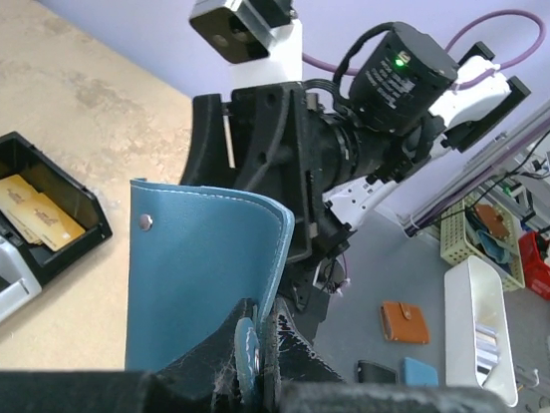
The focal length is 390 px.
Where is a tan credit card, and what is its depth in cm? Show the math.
Location: (42, 216)
Opposite edges: (35, 234), (58, 208)
Apparent span = √((58 - 35)² + (234 - 208)²) = 35 px
Actual span ≈ 5.0 cm
Distance from the camera = focal length × actual span / apparent span = 390 × 5.0 / 35 = 55.7 cm
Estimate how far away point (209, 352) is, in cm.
9.0
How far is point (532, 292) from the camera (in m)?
2.739
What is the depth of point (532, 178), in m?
0.815
